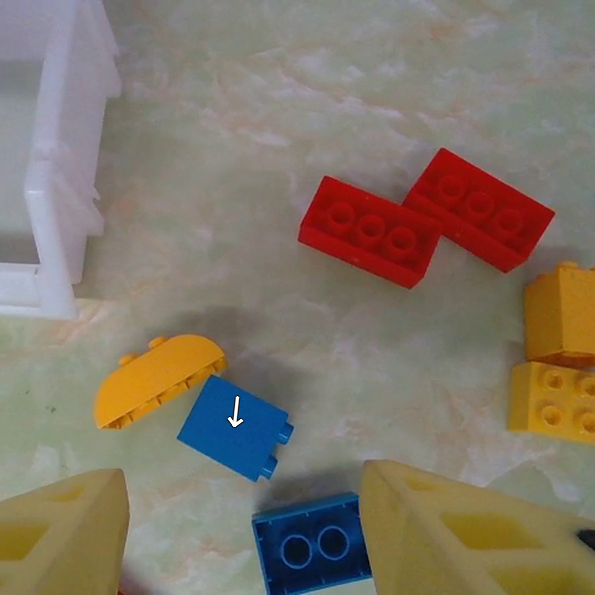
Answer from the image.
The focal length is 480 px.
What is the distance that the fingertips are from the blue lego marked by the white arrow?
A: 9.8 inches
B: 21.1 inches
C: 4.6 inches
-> C
